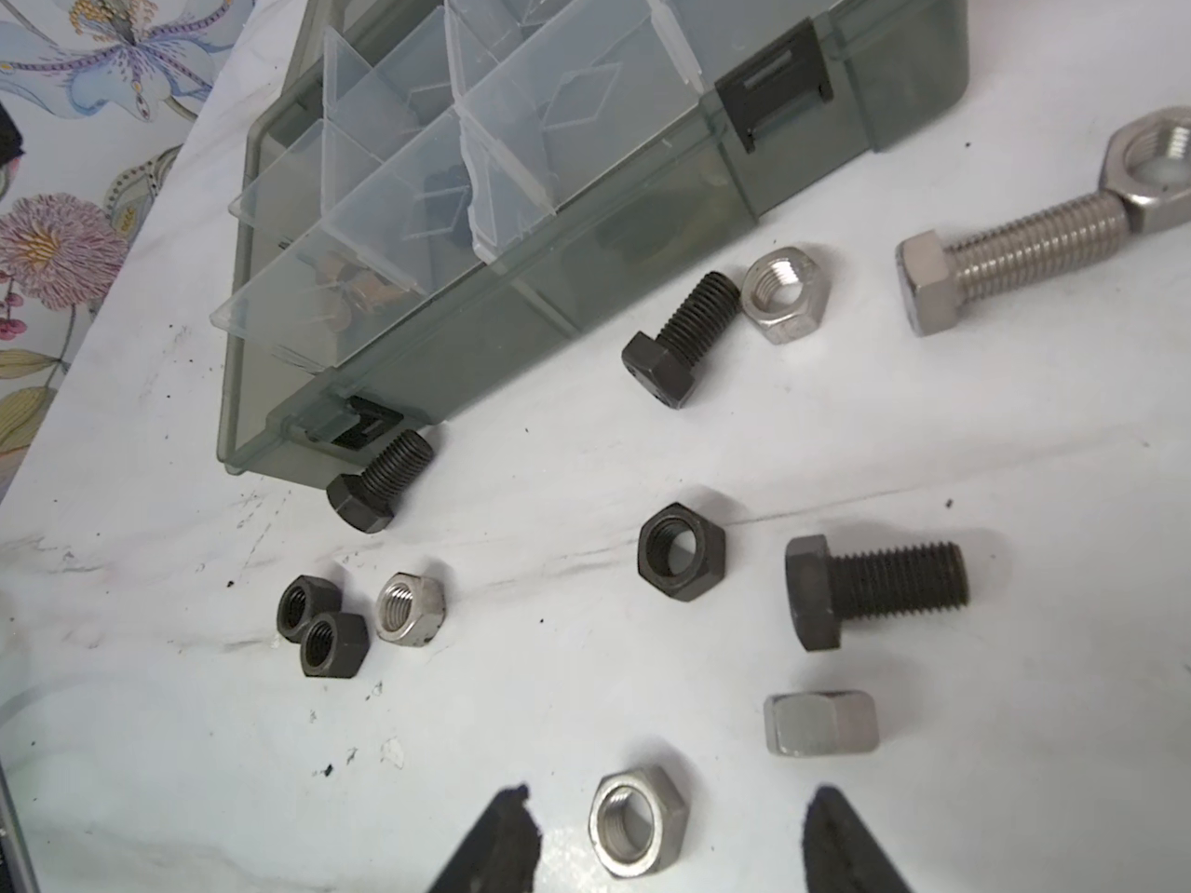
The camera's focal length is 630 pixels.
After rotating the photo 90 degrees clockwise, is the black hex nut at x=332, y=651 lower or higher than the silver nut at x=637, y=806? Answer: Higher
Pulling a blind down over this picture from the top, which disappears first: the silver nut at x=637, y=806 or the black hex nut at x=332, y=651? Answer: The black hex nut
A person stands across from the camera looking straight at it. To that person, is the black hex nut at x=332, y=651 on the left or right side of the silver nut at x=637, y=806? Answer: Right
